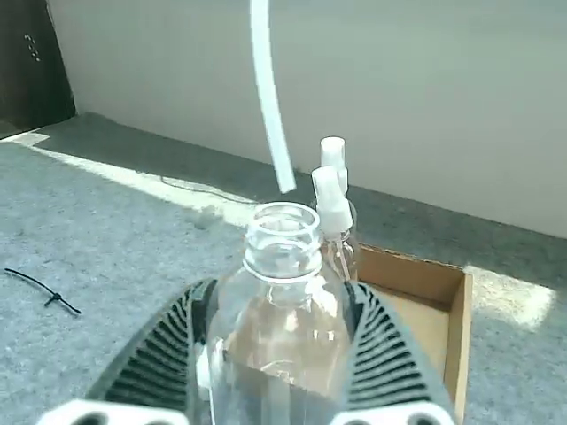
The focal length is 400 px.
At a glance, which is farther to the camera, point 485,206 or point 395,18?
point 485,206

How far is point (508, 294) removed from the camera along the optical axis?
370 millimetres

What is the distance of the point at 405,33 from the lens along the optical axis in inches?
16.60

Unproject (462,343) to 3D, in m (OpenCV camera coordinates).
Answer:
(0.115, 0.089, 0.273)

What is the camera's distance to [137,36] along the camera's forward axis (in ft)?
1.929

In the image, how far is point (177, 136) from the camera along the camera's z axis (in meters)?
0.648

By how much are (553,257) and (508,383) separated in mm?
184

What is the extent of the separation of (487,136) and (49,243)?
0.479 metres

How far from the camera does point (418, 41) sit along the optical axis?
1.374 ft

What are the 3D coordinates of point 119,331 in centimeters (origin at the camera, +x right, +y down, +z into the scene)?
(-14.2, 9.6, 32.6)

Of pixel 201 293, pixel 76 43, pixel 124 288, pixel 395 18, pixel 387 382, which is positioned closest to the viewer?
pixel 387 382

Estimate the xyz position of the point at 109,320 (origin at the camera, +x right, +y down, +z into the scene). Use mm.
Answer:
(-154, 90, 335)

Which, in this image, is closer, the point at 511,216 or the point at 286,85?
the point at 511,216

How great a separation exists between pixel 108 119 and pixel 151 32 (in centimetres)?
20.5

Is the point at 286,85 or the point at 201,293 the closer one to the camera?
the point at 201,293

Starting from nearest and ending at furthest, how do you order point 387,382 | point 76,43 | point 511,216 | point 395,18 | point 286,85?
point 387,382 < point 395,18 < point 511,216 < point 286,85 < point 76,43

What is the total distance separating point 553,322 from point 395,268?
139mm

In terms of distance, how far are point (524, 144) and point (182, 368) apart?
17.23 inches

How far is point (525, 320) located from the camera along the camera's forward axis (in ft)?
1.127

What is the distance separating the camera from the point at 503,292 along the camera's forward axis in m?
0.372

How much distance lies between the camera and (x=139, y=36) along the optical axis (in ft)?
1.923

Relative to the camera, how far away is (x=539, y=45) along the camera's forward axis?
372 mm
